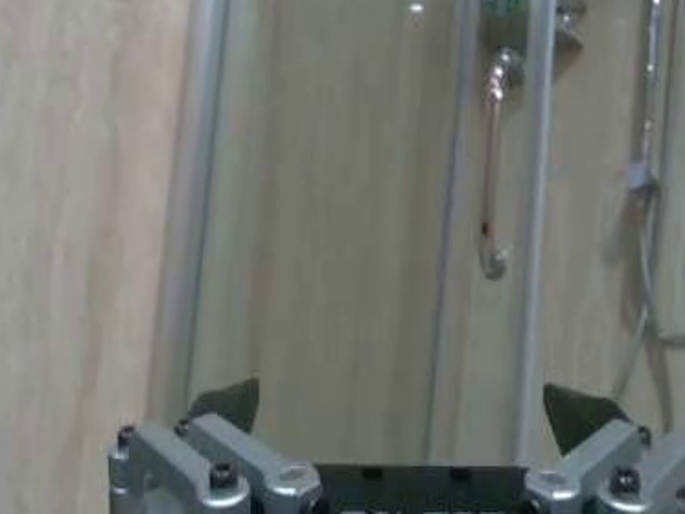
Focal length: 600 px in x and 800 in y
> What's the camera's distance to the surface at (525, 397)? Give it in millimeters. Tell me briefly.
Approximately 531 mm.
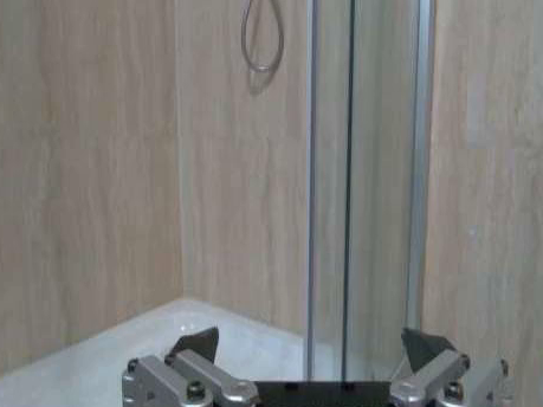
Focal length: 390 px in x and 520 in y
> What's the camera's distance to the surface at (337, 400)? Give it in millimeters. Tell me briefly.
Approximately 133 mm.
